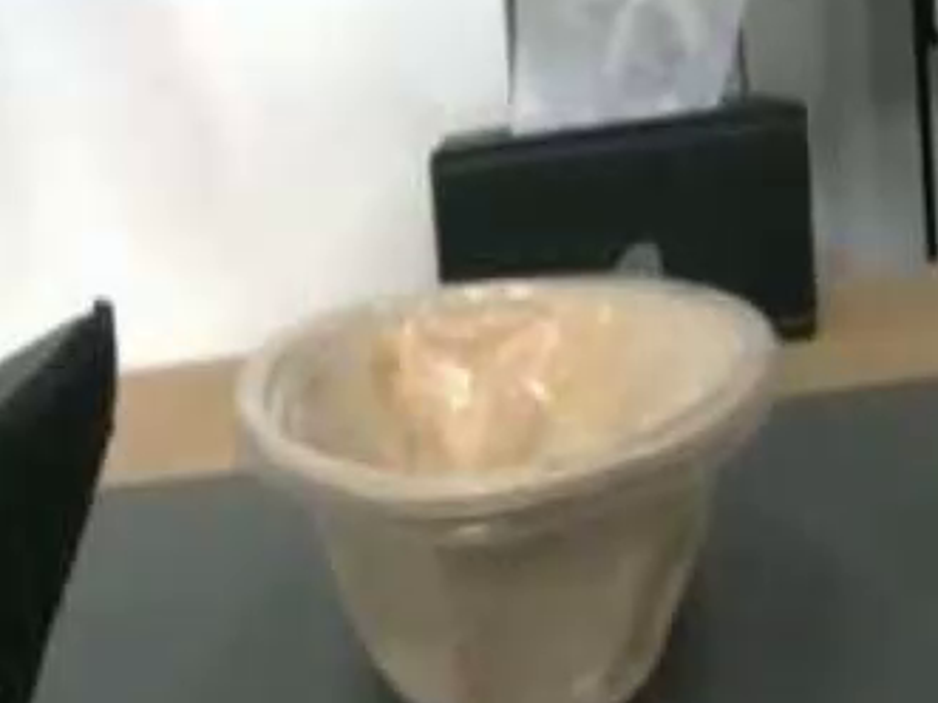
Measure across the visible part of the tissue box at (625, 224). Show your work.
Real size: about 19.8 cm
Endpoints: (437, 235), (811, 215)
Size in pixels = sqrt((811 - 437)^2 + (235 - 215)^2) = 375 px
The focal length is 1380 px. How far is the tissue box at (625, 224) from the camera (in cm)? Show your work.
Distance = focal length * real size / size in pixels = 1380 * 19.8 / 375 = 72.9 cm
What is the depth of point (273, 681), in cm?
42.6
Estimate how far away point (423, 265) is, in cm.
90.2
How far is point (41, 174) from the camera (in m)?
0.894
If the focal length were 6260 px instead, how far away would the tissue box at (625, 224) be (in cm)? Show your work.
Distance = focal length * real size / size in pixels = 6260 * 19.8 / 375 = 330.5 cm
